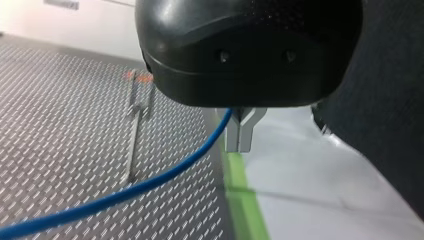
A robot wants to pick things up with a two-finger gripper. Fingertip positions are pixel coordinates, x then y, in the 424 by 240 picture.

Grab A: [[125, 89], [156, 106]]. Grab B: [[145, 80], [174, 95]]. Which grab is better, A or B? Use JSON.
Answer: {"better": "A", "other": "misses"}

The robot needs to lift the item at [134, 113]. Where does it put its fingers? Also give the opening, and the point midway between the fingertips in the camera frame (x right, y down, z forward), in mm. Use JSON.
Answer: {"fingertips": [[119, 95], [160, 103]], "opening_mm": 51, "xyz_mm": [-97, -39, 390]}

